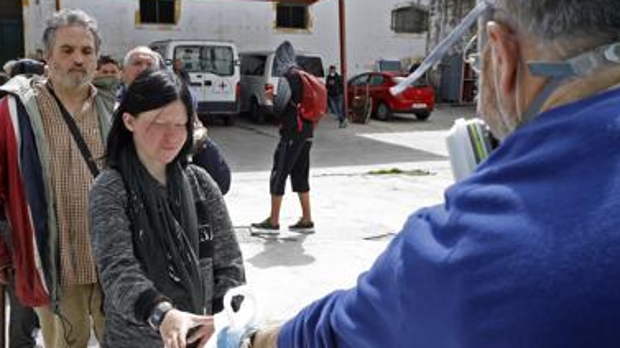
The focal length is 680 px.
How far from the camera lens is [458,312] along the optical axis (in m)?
0.74

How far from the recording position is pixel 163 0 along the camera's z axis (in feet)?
61.9

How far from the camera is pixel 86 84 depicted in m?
2.64

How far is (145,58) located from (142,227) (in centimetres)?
214

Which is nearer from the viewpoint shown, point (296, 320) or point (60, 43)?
point (296, 320)

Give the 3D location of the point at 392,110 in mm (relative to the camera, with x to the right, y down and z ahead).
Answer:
(2080, -1608, 17881)

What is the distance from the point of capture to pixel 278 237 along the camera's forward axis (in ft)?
21.3

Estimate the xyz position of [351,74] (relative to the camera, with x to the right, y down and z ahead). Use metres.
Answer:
(1.25, -3.09, 21.71)

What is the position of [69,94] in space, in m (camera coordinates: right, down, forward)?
(-0.94, -0.31, 2.62)

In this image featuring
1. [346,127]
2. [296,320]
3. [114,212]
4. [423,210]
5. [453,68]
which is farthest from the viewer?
[453,68]

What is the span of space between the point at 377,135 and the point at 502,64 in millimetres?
14223

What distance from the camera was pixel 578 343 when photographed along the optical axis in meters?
0.66

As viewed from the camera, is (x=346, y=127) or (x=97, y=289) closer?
(x=97, y=289)

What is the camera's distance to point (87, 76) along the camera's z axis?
264 centimetres

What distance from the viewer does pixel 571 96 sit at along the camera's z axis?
86 centimetres

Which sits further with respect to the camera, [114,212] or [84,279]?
[84,279]

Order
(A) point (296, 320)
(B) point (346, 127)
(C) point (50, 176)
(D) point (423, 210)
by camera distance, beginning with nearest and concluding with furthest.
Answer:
(D) point (423, 210)
(A) point (296, 320)
(C) point (50, 176)
(B) point (346, 127)

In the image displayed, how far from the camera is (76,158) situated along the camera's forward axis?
2.54 meters

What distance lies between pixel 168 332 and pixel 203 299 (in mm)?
439

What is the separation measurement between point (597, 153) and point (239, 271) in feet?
5.19

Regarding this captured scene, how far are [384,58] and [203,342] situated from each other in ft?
68.6

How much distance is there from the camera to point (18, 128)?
2.48m

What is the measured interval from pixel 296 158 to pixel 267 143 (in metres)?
6.44
